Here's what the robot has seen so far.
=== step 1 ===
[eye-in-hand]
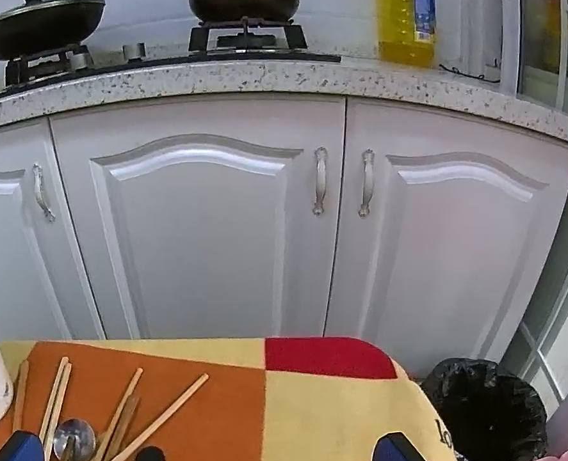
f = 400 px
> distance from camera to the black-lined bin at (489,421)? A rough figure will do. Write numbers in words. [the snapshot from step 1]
Sixty-seven centimetres
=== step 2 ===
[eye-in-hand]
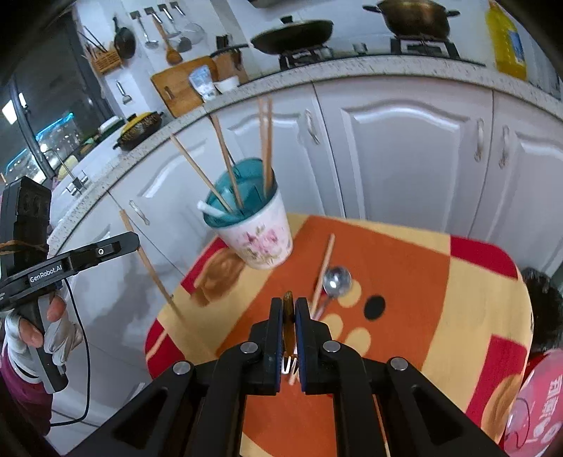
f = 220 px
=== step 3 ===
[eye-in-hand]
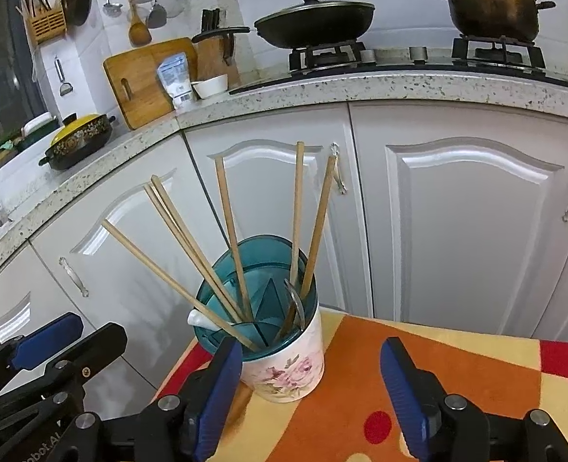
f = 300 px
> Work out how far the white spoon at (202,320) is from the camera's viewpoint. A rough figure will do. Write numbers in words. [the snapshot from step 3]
Twenty-five centimetres
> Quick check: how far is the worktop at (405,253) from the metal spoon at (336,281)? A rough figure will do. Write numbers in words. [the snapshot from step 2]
Twelve centimetres
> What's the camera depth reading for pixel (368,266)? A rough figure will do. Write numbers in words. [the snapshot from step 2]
Twenty-nine centimetres
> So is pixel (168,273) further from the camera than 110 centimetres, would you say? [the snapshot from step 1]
No
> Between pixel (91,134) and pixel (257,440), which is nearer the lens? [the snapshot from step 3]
Pixel (257,440)
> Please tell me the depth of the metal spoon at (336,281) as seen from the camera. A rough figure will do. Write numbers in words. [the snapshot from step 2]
Twenty-eight centimetres
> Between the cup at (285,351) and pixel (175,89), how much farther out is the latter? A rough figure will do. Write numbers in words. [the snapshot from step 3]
Sixty-seven centimetres
